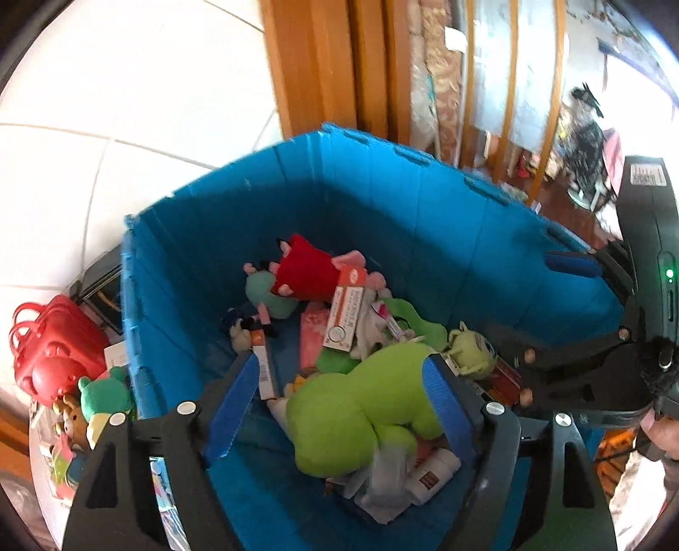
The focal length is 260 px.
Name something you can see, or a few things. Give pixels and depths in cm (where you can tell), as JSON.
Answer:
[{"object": "large lime-green plush toy", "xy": [357, 403], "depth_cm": 25.2}, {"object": "red bag", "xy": [51, 343]}, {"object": "narrower orange-topped box", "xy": [263, 365]}, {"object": "white-and-orange box", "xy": [346, 314], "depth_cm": 39.4}, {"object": "red plush", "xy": [304, 271], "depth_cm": 40.9}, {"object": "white bottle", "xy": [433, 471], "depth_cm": 24.6}]

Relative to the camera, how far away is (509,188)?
3.655ft

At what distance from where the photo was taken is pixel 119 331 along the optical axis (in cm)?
49.9

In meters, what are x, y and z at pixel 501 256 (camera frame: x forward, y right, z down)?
(0.278, 0.203, -0.037)

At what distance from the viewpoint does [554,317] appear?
0.238m

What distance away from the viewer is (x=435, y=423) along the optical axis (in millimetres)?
241

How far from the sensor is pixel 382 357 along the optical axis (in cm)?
28.4

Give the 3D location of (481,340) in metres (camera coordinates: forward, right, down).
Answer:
(0.292, 0.182, 0.068)

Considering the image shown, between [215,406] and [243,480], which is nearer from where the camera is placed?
[215,406]

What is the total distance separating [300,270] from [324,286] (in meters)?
0.049

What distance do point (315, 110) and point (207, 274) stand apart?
1.719ft

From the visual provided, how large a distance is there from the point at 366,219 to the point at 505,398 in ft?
1.248

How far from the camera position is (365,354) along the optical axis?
366 mm

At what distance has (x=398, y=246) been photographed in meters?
0.434

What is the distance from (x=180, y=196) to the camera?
349 millimetres

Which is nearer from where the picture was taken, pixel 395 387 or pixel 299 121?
pixel 395 387

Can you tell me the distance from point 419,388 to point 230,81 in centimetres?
77.1

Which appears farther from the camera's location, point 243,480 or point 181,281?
point 181,281
